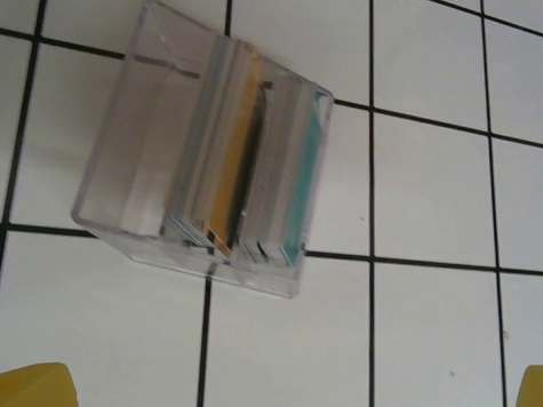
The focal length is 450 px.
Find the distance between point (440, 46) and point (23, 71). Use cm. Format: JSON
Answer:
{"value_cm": 27.3}
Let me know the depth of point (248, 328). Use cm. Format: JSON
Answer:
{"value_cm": 24.4}
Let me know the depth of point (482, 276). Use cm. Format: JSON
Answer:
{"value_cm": 29.9}
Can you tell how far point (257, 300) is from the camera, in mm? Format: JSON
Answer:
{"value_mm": 249}
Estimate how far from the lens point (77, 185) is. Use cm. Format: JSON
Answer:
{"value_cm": 23.4}
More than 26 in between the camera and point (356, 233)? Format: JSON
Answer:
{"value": false}
